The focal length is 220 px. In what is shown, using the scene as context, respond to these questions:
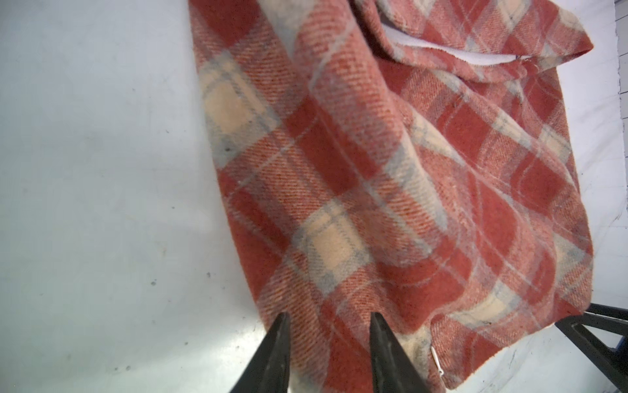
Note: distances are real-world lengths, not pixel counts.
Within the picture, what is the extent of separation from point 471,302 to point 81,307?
0.768 feet

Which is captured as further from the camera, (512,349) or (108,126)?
(512,349)

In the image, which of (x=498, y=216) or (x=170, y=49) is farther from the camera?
(x=498, y=216)

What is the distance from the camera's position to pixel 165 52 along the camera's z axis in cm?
11.3

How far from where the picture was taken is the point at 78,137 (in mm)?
98

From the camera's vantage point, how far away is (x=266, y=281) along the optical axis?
0.124 m

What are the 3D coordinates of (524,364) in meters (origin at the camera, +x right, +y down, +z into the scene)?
(0.229, 0.178, 0.249)

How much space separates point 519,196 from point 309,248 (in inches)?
9.18

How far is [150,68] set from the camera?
110mm

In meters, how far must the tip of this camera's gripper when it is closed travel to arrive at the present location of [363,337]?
0.051

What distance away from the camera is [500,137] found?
0.687 feet

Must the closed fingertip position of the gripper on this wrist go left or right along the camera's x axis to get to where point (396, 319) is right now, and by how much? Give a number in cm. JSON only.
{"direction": "right", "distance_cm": 4.8}

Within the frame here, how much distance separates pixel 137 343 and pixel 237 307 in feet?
0.148

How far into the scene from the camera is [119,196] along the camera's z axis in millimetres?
104

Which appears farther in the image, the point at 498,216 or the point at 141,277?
the point at 498,216

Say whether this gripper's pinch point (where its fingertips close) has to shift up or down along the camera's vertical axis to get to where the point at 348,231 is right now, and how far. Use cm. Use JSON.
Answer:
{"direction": "up", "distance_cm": 3.1}

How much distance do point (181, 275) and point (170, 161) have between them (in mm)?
55

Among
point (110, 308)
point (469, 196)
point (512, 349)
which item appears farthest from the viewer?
point (512, 349)

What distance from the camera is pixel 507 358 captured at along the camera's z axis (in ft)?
0.768

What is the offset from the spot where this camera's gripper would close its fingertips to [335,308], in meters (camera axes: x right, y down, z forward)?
(0.008, 0.010, 0.034)

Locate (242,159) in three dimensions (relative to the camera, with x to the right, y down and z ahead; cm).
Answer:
(-4.4, -1.9, 12.2)

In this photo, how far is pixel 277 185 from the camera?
4.93 inches

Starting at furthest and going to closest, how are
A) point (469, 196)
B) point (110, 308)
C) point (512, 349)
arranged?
point (512, 349), point (469, 196), point (110, 308)

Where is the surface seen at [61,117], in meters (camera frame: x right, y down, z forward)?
(-0.114, -0.032, 0.096)

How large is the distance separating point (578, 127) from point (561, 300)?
0.260 m

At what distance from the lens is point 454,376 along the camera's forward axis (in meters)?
0.176

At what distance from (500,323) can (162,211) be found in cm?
26.7
